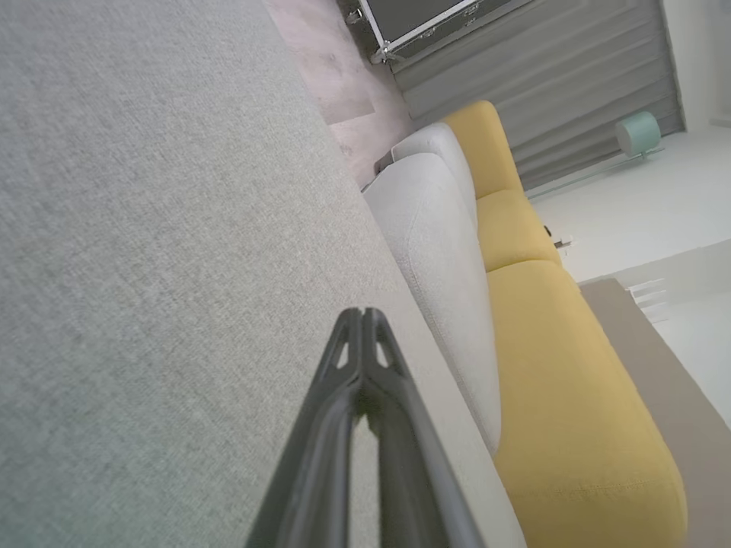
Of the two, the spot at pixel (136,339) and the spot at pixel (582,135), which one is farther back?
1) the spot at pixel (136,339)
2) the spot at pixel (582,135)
2

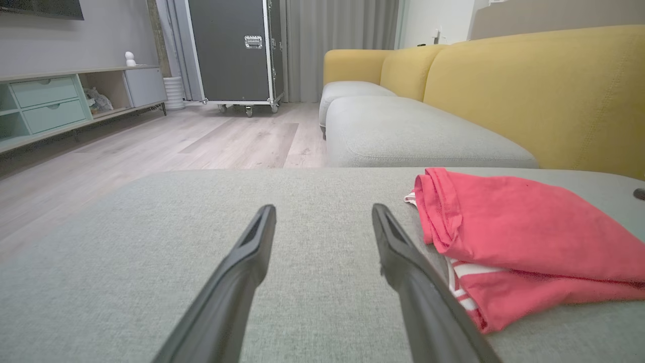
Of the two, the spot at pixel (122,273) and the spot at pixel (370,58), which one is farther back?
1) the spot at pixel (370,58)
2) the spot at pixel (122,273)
1

